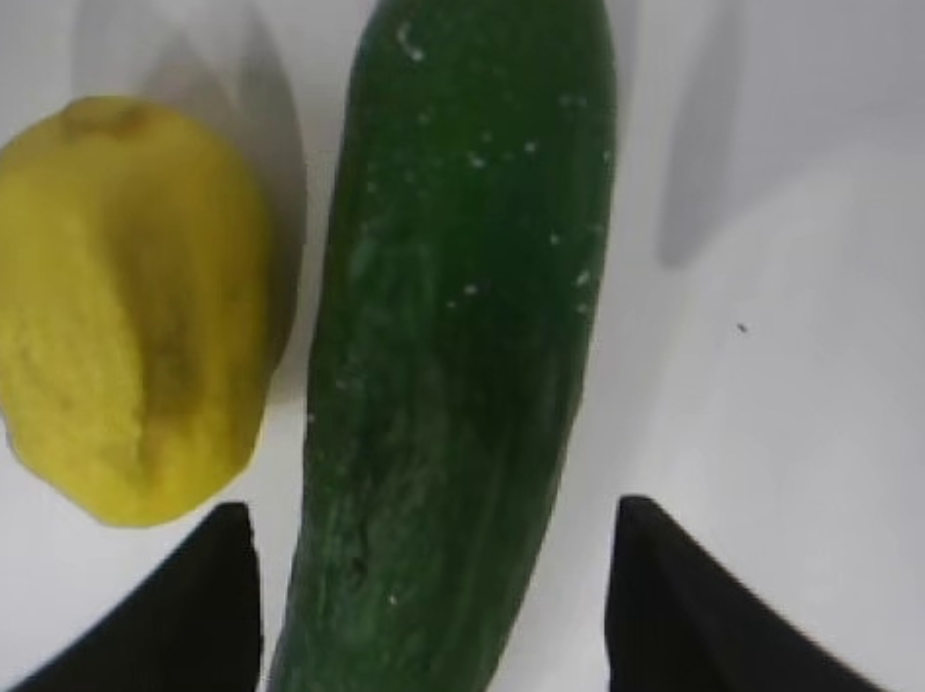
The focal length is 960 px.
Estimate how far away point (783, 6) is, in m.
0.152
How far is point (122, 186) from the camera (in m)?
0.157
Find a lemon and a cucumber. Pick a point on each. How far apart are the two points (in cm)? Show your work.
Lemon: pixel (124, 223), depth: about 15.7 cm
Cucumber: pixel (466, 233), depth: about 13.8 cm
Difference across the image: about 5.5 cm
Depth difference = 15.7 - 13.8 = 1.9 cm
Distance = sqrt(difference across the image^2 + depth difference^2) = sqrt(5.5^2 + 1.9^2) = 5.8 cm
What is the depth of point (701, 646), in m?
0.084
